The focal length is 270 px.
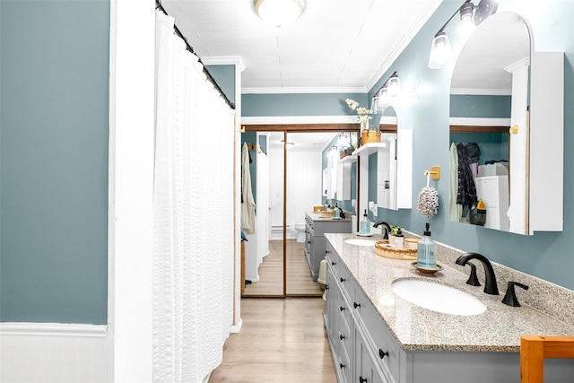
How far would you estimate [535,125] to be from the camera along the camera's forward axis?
96 centimetres

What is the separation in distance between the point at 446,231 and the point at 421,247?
33 cm

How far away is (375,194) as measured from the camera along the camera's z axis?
9.45ft

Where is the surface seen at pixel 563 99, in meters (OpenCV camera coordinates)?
(0.97, -0.32, 0.95)

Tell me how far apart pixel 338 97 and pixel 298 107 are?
0.50m

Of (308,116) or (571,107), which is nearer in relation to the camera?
(571,107)

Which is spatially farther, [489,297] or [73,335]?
[489,297]

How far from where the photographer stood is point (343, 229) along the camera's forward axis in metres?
3.44

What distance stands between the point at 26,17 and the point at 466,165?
1763mm

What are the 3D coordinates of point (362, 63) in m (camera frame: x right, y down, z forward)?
(0.73, -1.24, 2.61)

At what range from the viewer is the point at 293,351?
2.18 m

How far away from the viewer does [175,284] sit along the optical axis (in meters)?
1.24

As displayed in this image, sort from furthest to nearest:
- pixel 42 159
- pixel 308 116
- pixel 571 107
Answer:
pixel 308 116 → pixel 571 107 → pixel 42 159

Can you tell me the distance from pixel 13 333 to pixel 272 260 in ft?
9.56

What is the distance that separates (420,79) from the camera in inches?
76.4

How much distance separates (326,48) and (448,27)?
1003 mm

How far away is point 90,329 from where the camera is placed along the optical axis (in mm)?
765

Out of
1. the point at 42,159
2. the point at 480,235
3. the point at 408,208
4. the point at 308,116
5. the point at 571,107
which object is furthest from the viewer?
the point at 308,116

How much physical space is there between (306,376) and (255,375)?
360 mm

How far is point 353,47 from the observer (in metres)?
2.31

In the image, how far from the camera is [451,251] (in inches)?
61.0

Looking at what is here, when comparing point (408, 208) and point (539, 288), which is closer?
point (539, 288)

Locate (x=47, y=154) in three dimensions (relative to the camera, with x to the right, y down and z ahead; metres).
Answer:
(-0.68, -0.10, 0.77)
